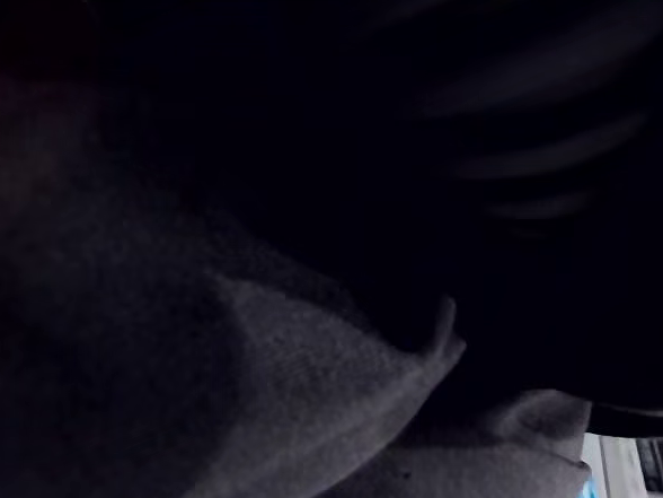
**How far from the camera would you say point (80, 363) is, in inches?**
Somewhere near 2.2 in.

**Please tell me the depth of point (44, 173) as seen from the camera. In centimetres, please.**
Depth: 6.1 cm.

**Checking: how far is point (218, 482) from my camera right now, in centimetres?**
It's roughly 5.7 cm from the lens.

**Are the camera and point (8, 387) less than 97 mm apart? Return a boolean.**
True

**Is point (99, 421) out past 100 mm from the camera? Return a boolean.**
False

